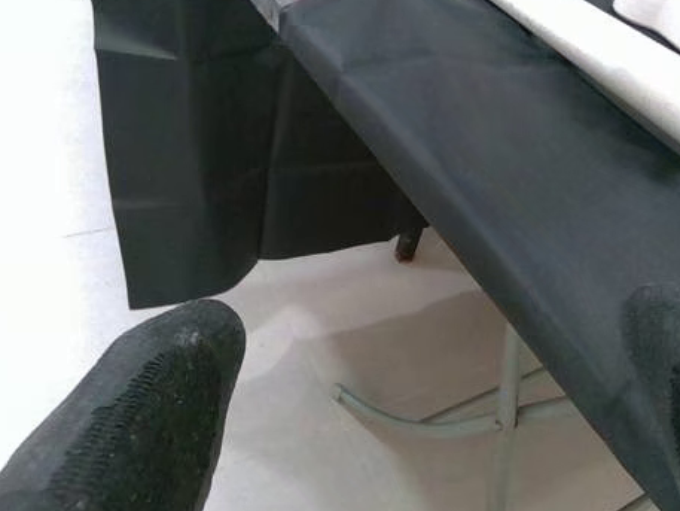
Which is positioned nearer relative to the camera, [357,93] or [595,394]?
[595,394]

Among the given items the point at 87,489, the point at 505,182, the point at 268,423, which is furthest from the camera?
the point at 268,423

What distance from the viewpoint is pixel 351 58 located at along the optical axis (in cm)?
32.8

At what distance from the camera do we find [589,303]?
21.6 centimetres

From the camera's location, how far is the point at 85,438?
0.07m

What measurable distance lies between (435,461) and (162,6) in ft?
2.27

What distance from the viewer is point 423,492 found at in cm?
85.9

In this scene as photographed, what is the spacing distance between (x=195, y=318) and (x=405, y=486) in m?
0.84

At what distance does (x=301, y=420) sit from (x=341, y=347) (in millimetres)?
150

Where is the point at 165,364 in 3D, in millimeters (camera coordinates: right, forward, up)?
(-22, 79, -14)

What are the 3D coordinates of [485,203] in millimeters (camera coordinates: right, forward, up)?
(61, 251, 22)

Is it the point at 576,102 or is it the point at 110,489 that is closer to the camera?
the point at 110,489

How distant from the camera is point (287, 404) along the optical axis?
0.93 metres

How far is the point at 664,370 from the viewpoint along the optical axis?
0.08 meters

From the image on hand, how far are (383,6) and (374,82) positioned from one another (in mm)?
104

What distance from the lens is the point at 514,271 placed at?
0.731 feet

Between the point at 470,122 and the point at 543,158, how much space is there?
0.134ft

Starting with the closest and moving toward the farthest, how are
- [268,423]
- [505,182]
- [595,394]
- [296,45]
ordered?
1. [595,394]
2. [505,182]
3. [296,45]
4. [268,423]

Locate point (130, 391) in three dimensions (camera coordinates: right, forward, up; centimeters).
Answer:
(-2.4, 7.4, -1.6)

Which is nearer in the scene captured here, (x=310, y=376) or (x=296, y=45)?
(x=296, y=45)

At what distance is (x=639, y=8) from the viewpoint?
16.14 inches

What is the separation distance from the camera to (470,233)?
9.37 inches

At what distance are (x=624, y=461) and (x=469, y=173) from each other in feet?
0.44
